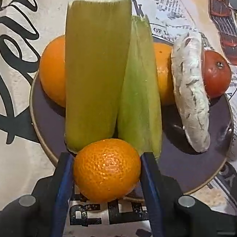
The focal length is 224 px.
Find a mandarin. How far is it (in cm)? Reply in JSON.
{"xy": [107, 170], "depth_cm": 12.4}
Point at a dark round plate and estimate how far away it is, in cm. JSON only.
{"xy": [194, 169], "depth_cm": 17.1}
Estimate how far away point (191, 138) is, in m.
0.170
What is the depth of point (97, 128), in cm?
14.5
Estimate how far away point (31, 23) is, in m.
0.262
